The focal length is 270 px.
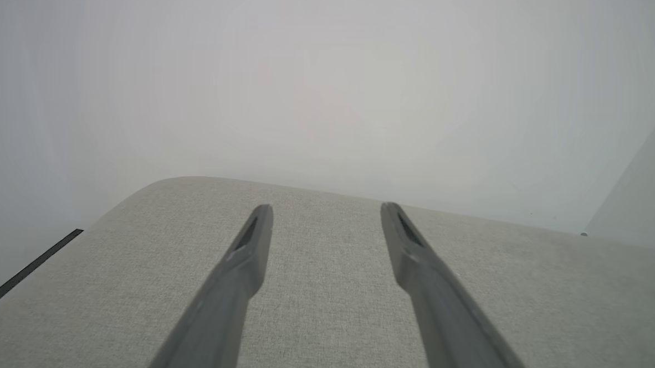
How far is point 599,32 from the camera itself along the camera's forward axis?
0.489 meters

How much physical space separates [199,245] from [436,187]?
0.528 meters

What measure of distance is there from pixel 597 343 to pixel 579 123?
525mm

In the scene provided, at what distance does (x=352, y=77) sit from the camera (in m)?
0.532

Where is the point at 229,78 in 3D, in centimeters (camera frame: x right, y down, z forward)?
(-19.7, -21.1, 53.1)

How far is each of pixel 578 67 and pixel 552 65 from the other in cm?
6.0

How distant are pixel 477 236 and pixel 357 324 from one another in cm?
26.4

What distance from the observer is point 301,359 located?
0.220m

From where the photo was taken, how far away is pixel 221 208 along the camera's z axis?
390 mm

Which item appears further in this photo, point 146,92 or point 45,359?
point 146,92

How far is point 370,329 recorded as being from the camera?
0.817 feet

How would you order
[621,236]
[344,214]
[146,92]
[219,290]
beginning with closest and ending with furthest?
[219,290], [344,214], [146,92], [621,236]

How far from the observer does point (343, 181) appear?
25.03 inches

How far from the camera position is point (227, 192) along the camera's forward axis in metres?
0.435

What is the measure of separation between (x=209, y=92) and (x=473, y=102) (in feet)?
1.790

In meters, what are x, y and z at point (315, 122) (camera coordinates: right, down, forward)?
(-0.027, -0.132, 0.573)

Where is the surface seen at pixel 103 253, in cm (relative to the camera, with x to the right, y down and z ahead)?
(-24.7, 7.7, 29.6)

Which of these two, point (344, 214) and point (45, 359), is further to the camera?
point (344, 214)

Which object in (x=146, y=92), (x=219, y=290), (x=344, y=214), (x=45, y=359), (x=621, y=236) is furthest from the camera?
(x=621, y=236)

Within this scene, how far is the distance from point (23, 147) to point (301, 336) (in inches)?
29.24

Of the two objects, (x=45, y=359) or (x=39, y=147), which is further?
(x=39, y=147)

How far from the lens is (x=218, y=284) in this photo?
7.4cm

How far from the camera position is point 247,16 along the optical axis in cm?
47.9
